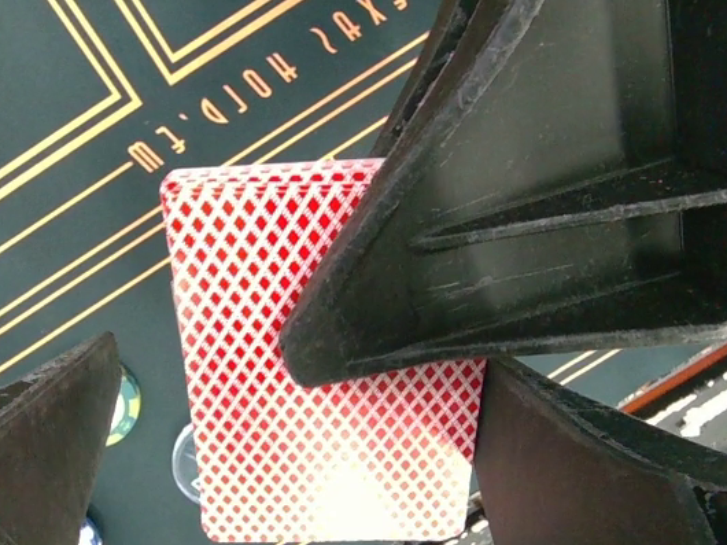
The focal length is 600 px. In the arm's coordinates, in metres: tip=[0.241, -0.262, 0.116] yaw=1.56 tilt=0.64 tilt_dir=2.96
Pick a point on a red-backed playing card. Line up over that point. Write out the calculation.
Red-backed playing card: pixel (334, 463)
Where the gripper would land: (288, 349)
Gap right in the image ≈ 0.007 m
Gap up in the image ≈ -0.016 m
Image right, in the arm's axes = (cos(yaw), sin(yaw)) = (cos(1.56), sin(1.56)) = (0.011, 1.000)
Image up, in the arm's axes = (-sin(yaw), cos(yaw)) = (-1.000, 0.011)
Move = gap right × image right + gap up × image up = 0.007 × (0.011, 1.000) + (-0.016) × (-1.000, 0.011) = (0.016, 0.007) m
Target = tip + move = (0.241, -0.262) + (0.016, 0.007) = (0.257, -0.255) m
Distance to move = √(0.016² + 0.007²) = 0.017 m
Lined up to begin with (within 0.02 m)? 0.017 < 0.02, so yes
